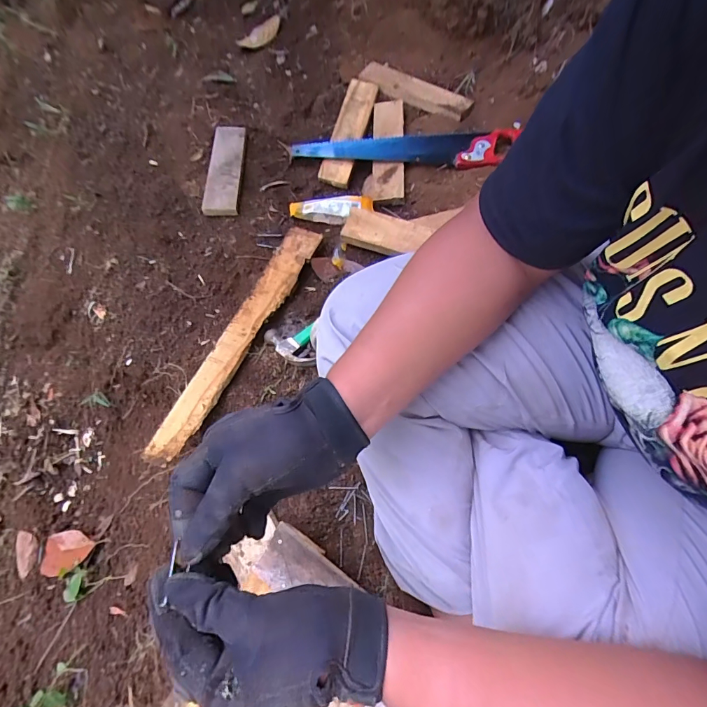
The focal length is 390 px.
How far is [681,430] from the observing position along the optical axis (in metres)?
0.259

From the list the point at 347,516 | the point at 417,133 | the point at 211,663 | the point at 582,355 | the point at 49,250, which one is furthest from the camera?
the point at 49,250

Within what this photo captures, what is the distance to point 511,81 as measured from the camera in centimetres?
77.9

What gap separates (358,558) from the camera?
1.661ft

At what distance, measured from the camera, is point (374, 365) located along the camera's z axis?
0.315 m

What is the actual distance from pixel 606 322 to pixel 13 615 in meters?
1.007

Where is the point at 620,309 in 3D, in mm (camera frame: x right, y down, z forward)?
(188, -31, 276)

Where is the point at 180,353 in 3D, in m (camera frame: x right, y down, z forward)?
(-0.286, -0.001, 0.644)

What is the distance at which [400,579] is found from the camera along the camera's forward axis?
456 mm

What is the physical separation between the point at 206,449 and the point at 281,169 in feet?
2.241

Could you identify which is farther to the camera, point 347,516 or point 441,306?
point 347,516

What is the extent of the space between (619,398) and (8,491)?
3.495 feet

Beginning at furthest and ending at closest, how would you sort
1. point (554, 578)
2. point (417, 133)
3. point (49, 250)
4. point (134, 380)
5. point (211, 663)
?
point (49, 250), point (417, 133), point (134, 380), point (554, 578), point (211, 663)

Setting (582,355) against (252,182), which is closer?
(582,355)

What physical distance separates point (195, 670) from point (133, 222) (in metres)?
0.778

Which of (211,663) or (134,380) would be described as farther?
(134,380)

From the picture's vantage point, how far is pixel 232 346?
61.2 centimetres

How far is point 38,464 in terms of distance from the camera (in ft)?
2.549

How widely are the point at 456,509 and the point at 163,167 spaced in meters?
0.869

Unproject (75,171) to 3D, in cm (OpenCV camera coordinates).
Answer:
(-65.4, -42.8, 91.8)

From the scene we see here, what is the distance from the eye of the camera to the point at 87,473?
787 mm

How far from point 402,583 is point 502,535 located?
155 mm

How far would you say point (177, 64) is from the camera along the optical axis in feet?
3.340
